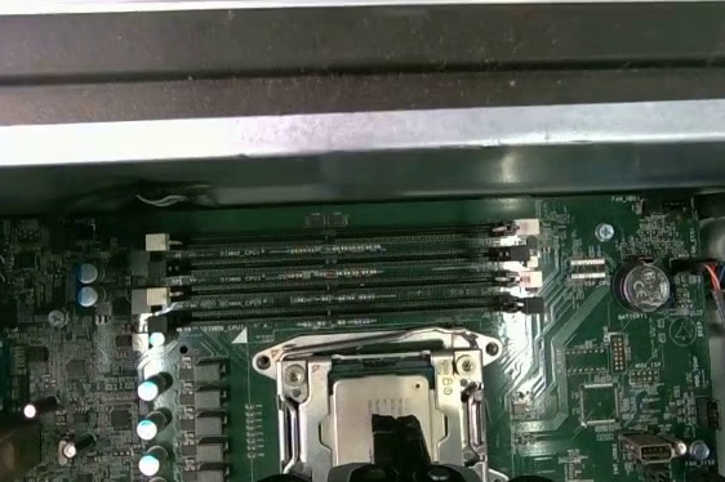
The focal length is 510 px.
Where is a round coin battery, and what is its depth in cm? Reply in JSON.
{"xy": [641, 288], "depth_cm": 21.2}
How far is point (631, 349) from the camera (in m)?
0.217
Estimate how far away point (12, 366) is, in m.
0.203
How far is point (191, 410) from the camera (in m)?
0.203
